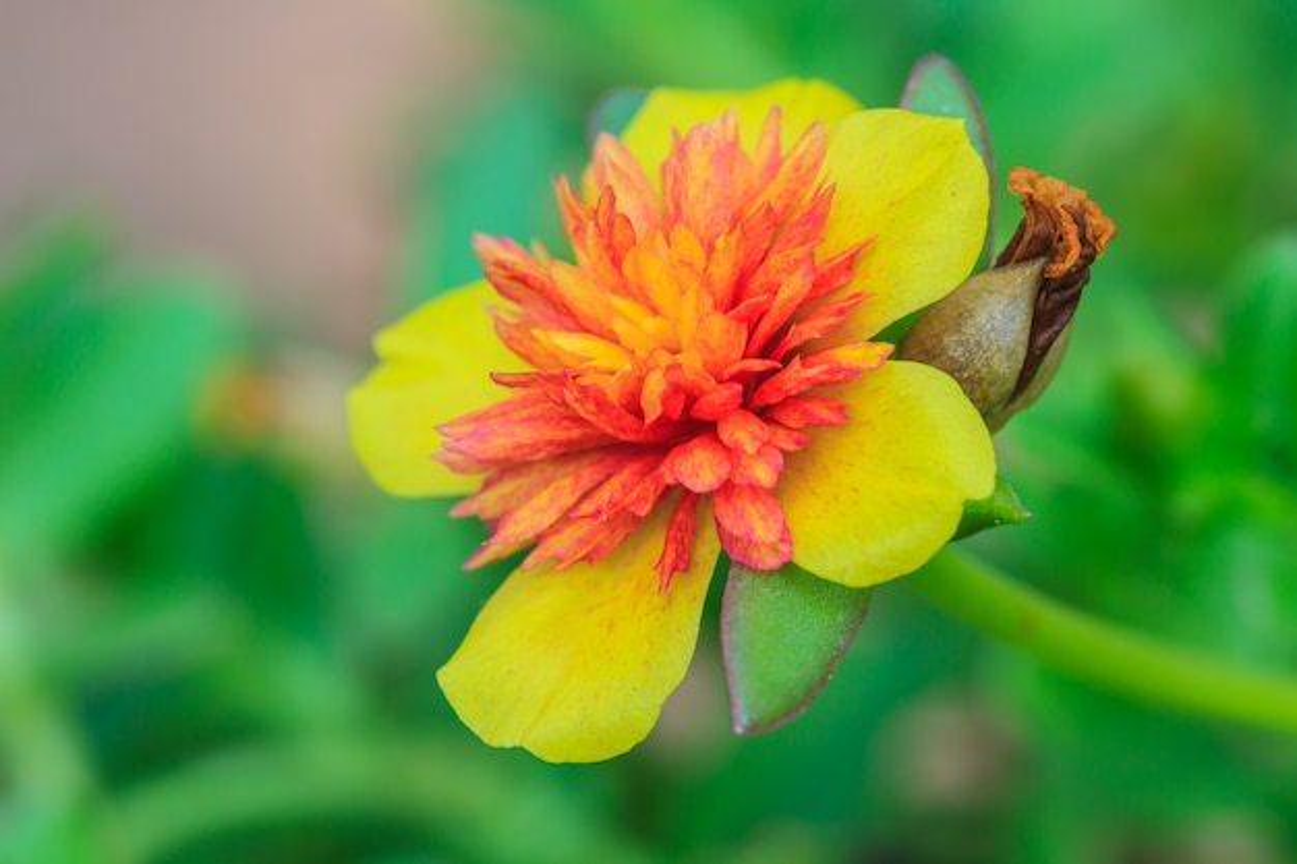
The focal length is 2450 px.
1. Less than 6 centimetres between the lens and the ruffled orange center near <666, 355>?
No
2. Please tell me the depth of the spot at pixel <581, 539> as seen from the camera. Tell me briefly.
About 11 centimetres.
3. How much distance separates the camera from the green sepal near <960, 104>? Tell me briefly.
Roughly 12 centimetres from the viewpoint.
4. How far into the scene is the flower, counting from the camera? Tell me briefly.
It's about 11 centimetres away.
